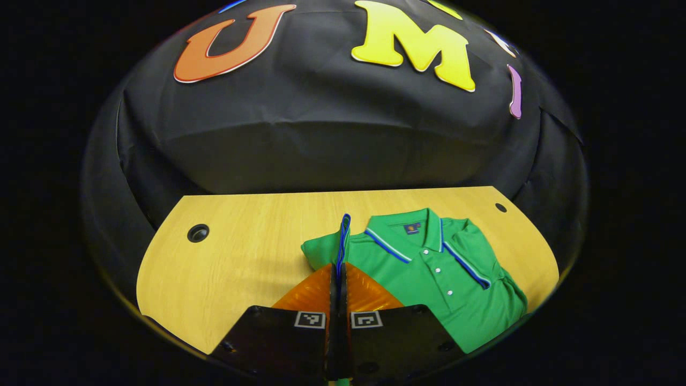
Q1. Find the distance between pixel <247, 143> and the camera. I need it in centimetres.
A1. Approximately 30.7cm.

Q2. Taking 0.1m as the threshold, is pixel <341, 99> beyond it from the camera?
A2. Yes

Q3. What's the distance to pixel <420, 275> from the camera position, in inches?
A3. Approximately 8.1in.

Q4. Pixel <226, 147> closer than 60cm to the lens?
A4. Yes

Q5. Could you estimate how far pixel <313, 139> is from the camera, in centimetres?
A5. About 33.0cm.

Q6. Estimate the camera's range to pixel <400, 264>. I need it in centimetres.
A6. The depth is 22.9cm.

